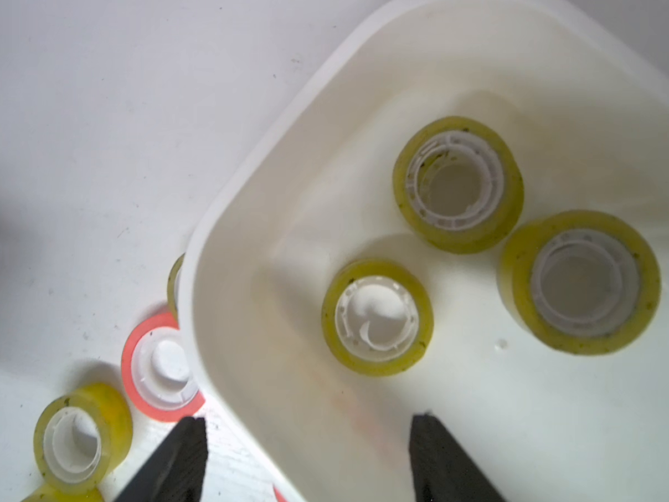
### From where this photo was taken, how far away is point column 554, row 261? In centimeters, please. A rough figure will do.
15 centimeters

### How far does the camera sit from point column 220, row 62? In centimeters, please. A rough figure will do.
19 centimeters

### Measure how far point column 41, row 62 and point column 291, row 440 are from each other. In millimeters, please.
236 millimeters

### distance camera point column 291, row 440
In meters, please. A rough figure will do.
0.14 meters

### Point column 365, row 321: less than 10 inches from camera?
yes

